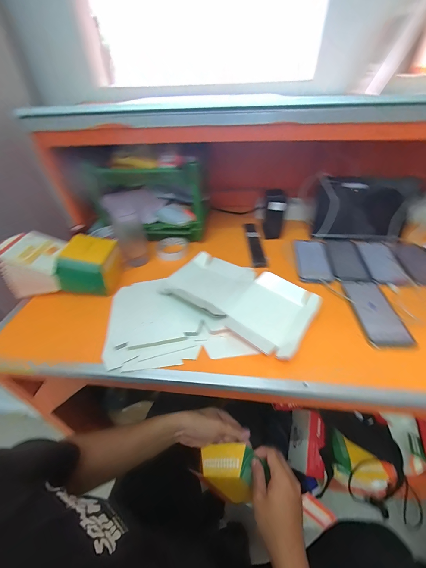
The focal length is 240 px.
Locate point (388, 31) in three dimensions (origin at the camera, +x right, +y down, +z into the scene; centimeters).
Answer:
(38.8, -55.9, 53.9)

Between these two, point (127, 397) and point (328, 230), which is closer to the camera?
point (328, 230)

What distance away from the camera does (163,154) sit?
0.582 m

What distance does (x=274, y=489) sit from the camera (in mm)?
354

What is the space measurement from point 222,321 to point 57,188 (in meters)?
0.564

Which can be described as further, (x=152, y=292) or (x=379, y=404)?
(x=152, y=292)

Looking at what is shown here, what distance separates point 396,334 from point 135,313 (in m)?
0.504

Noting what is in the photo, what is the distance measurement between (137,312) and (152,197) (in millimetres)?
335

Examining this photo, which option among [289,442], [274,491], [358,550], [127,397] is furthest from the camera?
[289,442]

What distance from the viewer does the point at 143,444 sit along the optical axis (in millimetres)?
423

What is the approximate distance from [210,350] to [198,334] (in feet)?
0.135

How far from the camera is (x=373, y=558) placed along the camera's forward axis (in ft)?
1.565

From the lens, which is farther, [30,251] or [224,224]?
[224,224]

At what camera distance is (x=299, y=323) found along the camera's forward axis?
477mm

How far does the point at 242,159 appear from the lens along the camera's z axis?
0.709 meters

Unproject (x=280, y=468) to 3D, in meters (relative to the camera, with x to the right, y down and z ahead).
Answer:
(0.104, 0.283, 0.374)

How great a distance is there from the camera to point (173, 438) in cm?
43.5

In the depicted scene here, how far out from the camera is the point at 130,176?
0.593 meters

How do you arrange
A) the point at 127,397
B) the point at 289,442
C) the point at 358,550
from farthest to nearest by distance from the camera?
the point at 289,442, the point at 127,397, the point at 358,550

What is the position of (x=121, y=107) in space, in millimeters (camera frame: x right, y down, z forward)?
(-187, -360, 498)

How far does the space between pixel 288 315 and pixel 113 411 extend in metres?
0.593

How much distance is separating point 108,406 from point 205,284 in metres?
0.473

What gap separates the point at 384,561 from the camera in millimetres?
469
